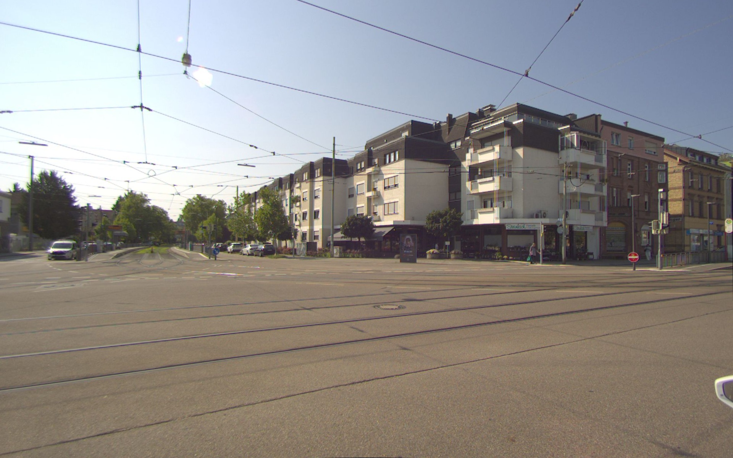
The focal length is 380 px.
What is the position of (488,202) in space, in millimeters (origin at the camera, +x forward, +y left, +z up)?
(37294, -11878, 2825)

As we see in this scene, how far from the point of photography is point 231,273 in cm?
1680

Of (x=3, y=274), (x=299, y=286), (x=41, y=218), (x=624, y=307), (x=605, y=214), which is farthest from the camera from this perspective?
(x=41, y=218)

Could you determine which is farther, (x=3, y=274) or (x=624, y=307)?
(x=3, y=274)

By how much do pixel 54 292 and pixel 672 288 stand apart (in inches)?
742

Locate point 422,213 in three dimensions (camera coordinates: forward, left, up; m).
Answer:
(40.98, -5.76, 1.96)

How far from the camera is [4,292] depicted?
9.57 metres

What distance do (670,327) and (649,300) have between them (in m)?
3.96

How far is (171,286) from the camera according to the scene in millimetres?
11253

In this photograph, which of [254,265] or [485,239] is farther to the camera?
[485,239]

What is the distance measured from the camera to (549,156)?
36201 mm

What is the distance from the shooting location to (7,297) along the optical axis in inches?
352

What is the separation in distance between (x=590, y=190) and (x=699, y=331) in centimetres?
3443

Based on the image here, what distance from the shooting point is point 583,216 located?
3583 centimetres

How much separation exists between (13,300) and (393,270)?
14.0 m

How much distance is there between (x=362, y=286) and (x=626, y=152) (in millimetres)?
44575

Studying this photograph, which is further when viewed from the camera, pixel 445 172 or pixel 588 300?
pixel 445 172

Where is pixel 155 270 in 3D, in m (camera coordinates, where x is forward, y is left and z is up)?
(17.45, 9.93, -1.73)

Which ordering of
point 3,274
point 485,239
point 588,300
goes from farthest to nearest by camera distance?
1. point 485,239
2. point 3,274
3. point 588,300

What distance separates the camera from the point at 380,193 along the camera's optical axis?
43597mm

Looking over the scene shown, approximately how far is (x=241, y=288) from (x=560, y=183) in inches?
1346

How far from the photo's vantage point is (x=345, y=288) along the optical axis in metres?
11.6

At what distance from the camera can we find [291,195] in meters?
57.1
